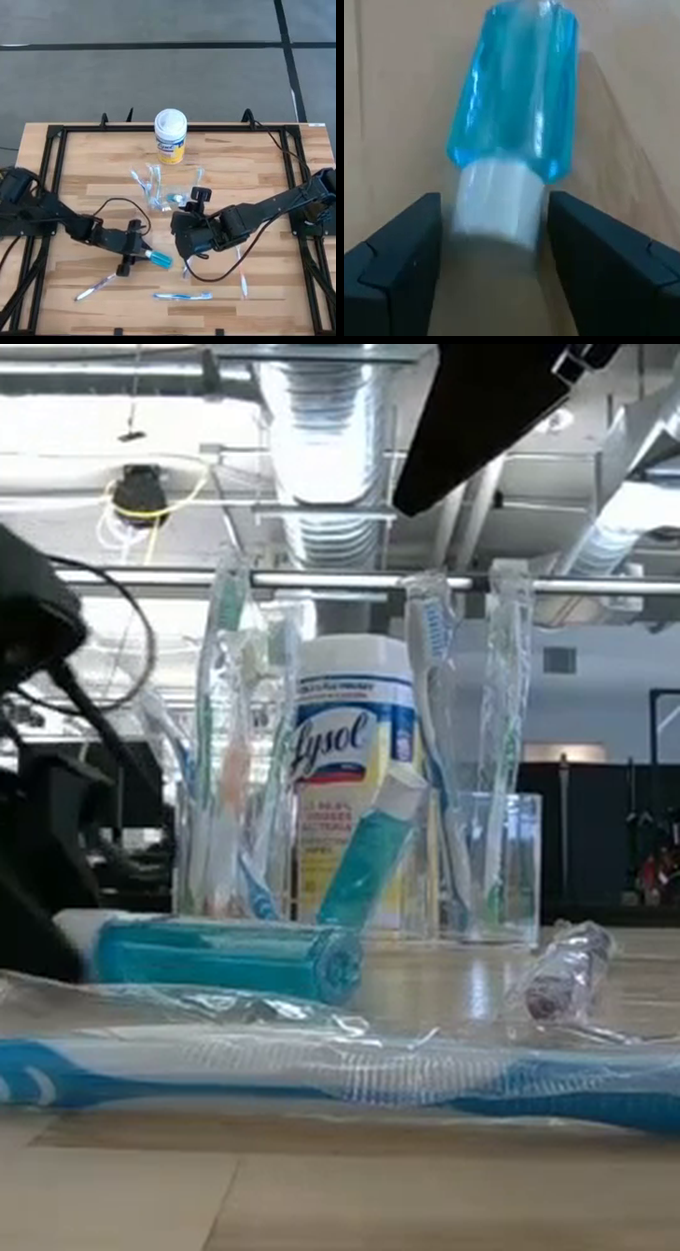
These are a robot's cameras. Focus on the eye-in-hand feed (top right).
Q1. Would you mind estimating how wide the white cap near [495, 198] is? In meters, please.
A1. Roughly 0.021 meters

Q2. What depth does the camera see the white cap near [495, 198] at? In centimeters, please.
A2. Roughly 9.1 centimeters

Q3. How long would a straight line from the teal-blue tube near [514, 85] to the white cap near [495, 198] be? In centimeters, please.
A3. Roughly 3.6 centimeters

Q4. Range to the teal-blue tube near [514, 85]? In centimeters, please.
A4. Roughly 11.0 centimeters

